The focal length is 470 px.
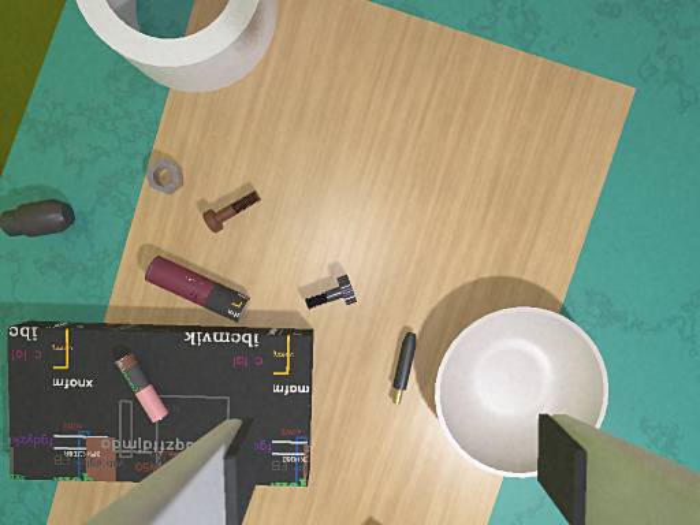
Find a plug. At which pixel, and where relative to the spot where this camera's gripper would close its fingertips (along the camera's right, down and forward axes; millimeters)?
(404,367), offset (25, 25, 199)

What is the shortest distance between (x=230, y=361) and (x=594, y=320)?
0.243 meters

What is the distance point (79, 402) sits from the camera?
0.979 feet

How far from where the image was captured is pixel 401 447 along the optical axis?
32.5cm

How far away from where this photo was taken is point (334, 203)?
314mm

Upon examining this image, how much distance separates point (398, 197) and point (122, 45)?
183 millimetres

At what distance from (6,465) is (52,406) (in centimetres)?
7.2

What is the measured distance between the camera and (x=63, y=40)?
0.306 meters

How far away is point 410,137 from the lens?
31.2 centimetres

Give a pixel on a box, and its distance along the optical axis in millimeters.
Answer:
[189,373], 298 millimeters

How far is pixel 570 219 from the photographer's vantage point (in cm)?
31.6

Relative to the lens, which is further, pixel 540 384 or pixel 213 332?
pixel 540 384

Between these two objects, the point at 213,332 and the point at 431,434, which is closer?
the point at 213,332

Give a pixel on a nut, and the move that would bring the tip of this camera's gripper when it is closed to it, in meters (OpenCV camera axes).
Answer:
(155, 175), offset (-0.137, -0.100, 0.193)

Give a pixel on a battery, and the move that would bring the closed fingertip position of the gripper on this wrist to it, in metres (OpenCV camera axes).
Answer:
(197, 289), offset (-0.107, -0.028, 0.186)

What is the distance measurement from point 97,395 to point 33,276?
9.3 centimetres

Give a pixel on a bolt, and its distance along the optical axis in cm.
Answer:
(334, 294), 30.4 cm

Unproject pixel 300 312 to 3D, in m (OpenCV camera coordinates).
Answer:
(-0.034, 0.034, 0.318)

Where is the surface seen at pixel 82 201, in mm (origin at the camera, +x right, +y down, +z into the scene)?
(-177, -40, 313)

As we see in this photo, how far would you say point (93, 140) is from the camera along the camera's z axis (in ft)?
1.019

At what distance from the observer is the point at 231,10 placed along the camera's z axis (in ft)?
0.850

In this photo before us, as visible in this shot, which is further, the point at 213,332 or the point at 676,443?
the point at 676,443

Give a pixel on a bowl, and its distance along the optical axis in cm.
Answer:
(517, 386), 31.9 cm
